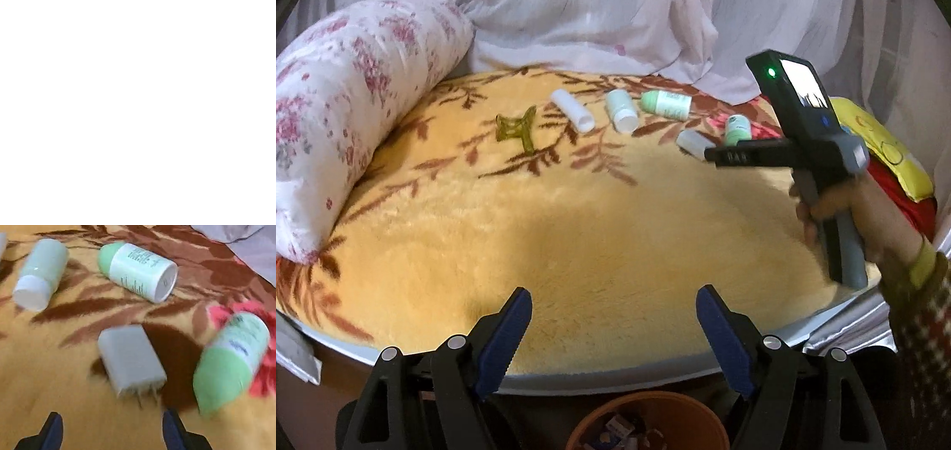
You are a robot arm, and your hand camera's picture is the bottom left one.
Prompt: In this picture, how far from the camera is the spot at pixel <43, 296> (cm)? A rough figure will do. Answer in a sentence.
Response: The camera is separated from the spot at pixel <43, 296> by 20 centimeters.

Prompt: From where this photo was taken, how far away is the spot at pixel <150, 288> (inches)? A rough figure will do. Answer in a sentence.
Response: The spot at pixel <150, 288> sits 9 inches from the camera.

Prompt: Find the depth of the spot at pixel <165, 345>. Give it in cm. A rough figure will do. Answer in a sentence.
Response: The z-distance from the camera to the spot at pixel <165, 345> is 22 centimeters.

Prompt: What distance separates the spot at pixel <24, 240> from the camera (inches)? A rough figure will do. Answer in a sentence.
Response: The depth of the spot at pixel <24, 240> is 12 inches.

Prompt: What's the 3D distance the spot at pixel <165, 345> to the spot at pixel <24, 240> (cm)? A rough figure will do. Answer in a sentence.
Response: A string stretched from the spot at pixel <165, 345> to the spot at pixel <24, 240> would measure 26 centimeters.

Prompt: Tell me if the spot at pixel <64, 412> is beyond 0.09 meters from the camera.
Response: yes

